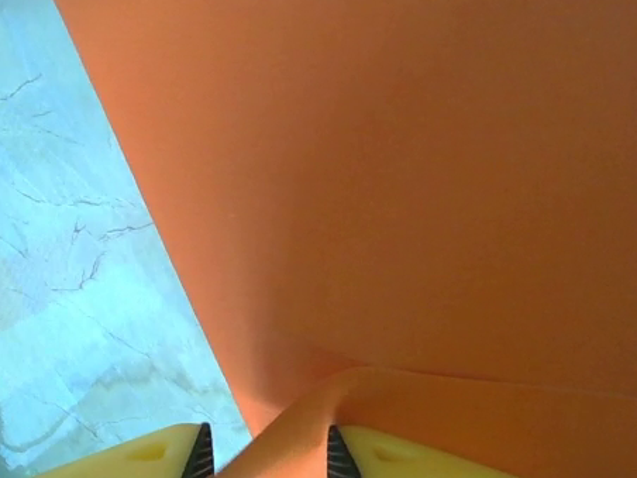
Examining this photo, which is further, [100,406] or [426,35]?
[100,406]

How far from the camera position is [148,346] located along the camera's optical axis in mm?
123

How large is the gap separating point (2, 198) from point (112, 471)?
3.85 inches

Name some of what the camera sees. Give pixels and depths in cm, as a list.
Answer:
- paper (412, 157): 6.1 cm

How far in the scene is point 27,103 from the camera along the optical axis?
0.109m

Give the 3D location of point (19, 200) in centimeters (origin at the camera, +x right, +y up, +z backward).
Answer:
(-7.5, 1.0, -13.3)

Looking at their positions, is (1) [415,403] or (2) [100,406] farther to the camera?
(2) [100,406]

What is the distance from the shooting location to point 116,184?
10.1cm

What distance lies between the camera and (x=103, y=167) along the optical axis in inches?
4.00

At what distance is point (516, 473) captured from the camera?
72 millimetres

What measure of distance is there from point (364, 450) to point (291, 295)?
0.080ft

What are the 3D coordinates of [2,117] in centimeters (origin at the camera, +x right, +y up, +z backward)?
(-7.1, 2.7, -11.8)

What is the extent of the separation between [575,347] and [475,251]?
14 mm

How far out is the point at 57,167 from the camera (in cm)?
11.2

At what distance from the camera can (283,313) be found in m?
0.087

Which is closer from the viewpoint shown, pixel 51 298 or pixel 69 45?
pixel 69 45

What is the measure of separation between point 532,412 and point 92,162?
0.085 metres

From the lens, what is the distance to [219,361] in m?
0.107
